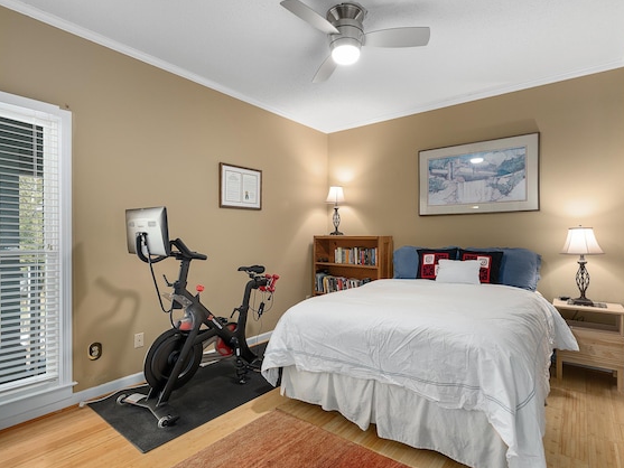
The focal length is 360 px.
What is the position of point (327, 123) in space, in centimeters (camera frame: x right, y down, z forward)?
(22, -148, 475)

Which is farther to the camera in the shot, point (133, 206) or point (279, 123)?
point (279, 123)

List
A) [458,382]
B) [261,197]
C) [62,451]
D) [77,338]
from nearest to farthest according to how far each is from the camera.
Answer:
[458,382] → [62,451] → [77,338] → [261,197]

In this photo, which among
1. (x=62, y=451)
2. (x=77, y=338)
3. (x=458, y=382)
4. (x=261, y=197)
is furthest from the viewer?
(x=261, y=197)

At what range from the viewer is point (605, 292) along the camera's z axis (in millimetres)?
2999

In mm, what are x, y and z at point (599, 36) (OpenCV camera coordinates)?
(2180, -1497, 2578)

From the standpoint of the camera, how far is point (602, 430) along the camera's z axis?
2091 mm

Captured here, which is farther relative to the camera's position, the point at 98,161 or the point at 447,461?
the point at 98,161

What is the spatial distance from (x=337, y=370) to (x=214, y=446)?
2.66 ft

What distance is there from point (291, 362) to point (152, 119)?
2.33m

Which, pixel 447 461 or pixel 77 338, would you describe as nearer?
pixel 447 461

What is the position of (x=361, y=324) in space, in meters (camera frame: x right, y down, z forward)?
(0.29, 0.53, 2.09)

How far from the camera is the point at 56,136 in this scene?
2569 mm

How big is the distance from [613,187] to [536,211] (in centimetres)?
62

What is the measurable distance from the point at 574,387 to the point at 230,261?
10.6 ft

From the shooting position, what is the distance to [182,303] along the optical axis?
2618mm

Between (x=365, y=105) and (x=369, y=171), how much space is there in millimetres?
851

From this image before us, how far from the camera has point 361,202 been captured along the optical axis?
15.3 ft

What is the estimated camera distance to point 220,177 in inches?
144

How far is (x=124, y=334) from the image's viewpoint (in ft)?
9.68

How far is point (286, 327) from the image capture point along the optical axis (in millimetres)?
2416

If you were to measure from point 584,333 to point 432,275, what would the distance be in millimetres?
1297

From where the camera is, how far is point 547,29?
2.51m
